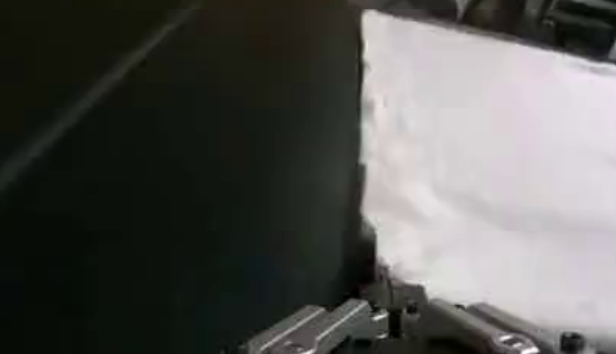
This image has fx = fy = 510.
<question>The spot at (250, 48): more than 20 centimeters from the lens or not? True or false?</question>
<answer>True.</answer>
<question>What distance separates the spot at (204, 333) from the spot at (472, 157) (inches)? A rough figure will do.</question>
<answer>About 9 inches.</answer>
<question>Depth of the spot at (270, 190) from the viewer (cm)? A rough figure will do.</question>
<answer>About 31 centimeters.</answer>
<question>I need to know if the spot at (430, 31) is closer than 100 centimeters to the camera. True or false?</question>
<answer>True.</answer>
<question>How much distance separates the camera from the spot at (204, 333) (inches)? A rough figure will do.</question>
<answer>About 9 inches.</answer>
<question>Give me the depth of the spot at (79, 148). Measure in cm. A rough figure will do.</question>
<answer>About 32 centimeters.</answer>
